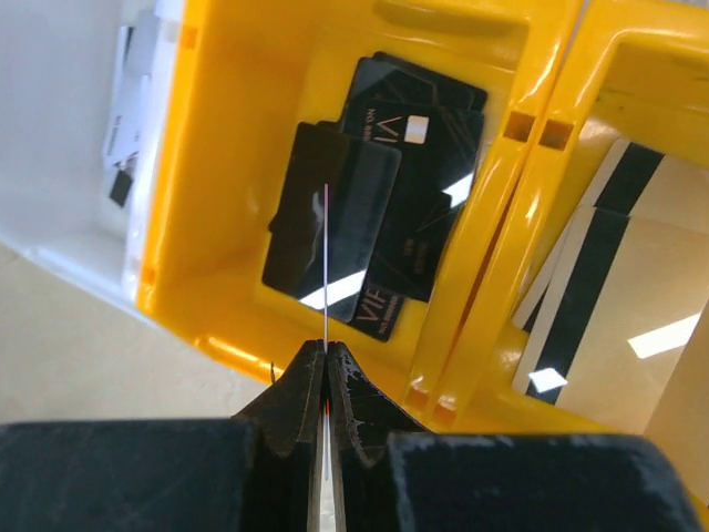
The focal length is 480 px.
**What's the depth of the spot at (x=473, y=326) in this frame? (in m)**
0.144 meters.

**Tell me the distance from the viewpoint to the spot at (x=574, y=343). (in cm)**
20.4 centimeters.

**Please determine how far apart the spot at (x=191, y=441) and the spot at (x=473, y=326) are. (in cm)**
12.1 centimeters.

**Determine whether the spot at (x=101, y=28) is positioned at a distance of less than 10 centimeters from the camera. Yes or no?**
No.

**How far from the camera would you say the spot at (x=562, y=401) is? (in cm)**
21.0 centimeters.

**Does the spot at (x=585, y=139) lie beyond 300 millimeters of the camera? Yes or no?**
No.

